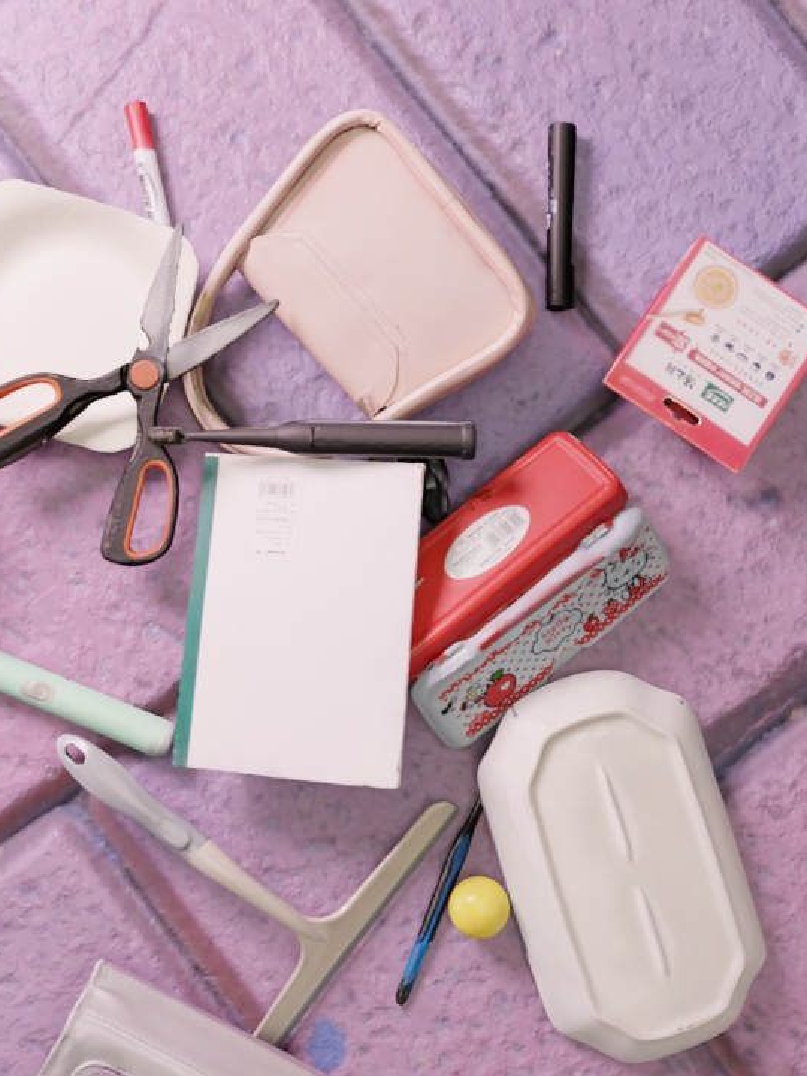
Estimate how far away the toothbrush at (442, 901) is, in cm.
93.1
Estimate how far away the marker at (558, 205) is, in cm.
96.0
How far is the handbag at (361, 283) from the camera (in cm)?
92.7
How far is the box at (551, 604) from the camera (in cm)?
93.2
